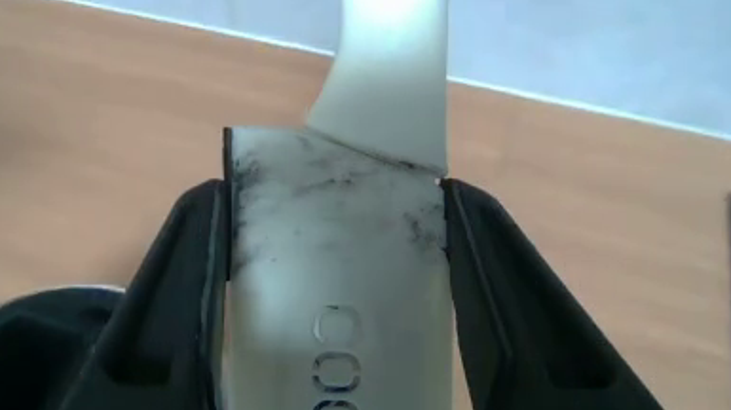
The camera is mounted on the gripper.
Depth estimate for the spot at pixel <242, 14>, please. Answer in millimeters. Number only. -> 678
distance from camera to the spot at pixel <262, 181> in millimeters? Number only. -> 119
Tell me the distance between the camera and the spot at pixel <640, 67>. Answer in millimeters. Number only. -> 596
What depth would a depth sensor at the camera report for the spot at pixel <331, 260> in millimeters? Number only. -> 117
distance from camera to the spot at pixel <321, 317> in millimeters? Number only. -> 115
What distance separates the spot at pixel <606, 99> from the camera in millimeters? Number only. -> 628
How far is the spot at pixel <331, 260> away from the spot at pixel <669, 65> in millimeters? Number only. -> 559
please estimate depth for the spot at pixel <669, 65>
Answer in millimeters. Number only. -> 587
